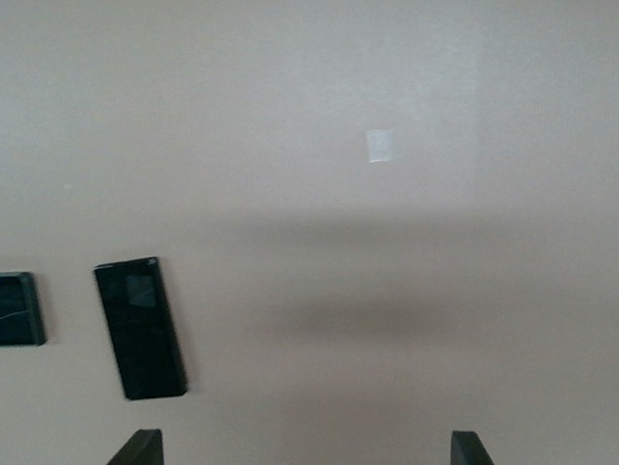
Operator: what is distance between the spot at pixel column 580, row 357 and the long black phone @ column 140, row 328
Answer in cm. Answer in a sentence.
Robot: That's roughly 46 cm.
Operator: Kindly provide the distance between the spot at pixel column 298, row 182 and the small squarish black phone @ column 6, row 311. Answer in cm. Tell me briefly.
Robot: roughly 36 cm
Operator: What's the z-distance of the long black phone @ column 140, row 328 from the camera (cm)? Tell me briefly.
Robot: 53 cm.
